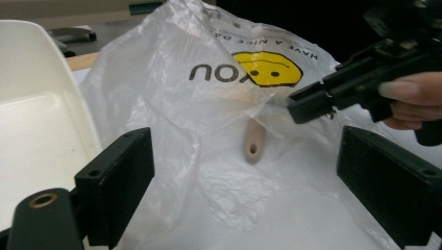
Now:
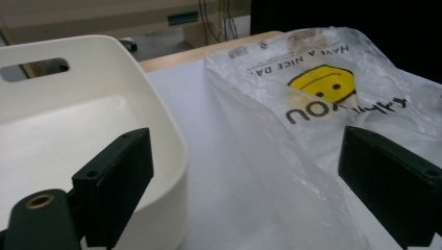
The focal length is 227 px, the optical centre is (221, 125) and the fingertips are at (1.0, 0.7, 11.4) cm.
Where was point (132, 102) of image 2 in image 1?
[68, 102]
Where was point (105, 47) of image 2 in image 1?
[27, 35]
